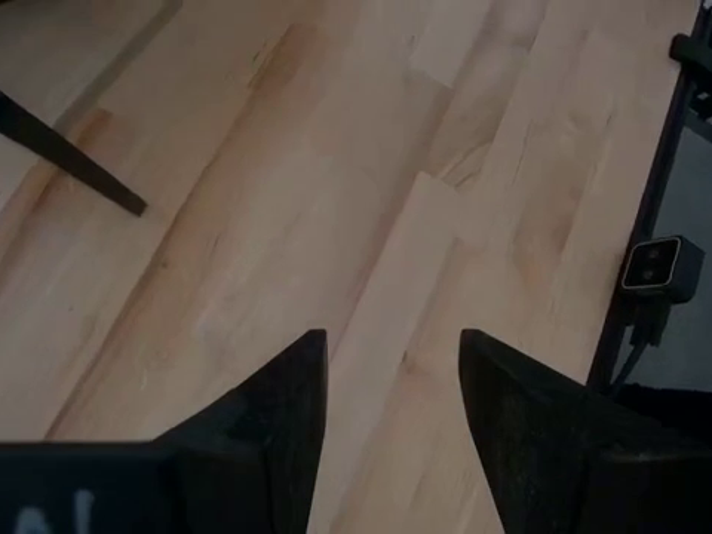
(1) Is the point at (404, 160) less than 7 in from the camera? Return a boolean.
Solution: False
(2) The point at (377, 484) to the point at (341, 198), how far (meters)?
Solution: 0.204 m.
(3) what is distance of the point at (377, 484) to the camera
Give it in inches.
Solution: 12.9 in.
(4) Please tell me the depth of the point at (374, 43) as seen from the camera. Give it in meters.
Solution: 0.385 m.
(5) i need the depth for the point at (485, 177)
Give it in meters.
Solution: 0.392 m.
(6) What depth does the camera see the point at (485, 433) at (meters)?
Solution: 0.091 m.
